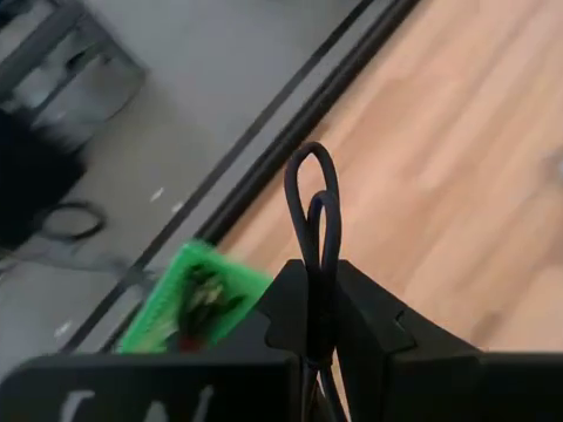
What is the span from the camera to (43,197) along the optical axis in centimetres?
209.4

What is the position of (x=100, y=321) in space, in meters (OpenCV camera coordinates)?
(-0.761, 0.466, 1.590)

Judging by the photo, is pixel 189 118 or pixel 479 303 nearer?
pixel 479 303

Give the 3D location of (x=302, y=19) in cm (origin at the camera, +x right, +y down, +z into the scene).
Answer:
(11.5, -106.9, 211.4)

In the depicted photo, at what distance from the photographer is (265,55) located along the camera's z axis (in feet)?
6.795

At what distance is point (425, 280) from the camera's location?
0.299 m

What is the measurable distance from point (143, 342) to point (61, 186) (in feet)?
7.072

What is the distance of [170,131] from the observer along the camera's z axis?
81.53 inches

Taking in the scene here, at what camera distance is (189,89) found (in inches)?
86.90

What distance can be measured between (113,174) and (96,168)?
17.7 cm

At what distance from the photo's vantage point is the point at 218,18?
2.507m

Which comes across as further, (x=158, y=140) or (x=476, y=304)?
(x=158, y=140)

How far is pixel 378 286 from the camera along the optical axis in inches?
3.40

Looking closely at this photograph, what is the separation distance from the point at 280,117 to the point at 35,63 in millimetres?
1593

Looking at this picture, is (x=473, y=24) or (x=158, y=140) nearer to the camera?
(x=473, y=24)

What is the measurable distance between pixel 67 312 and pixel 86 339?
0.210m

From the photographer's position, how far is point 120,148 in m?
2.197

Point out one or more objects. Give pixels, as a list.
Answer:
- black cable (312,229)
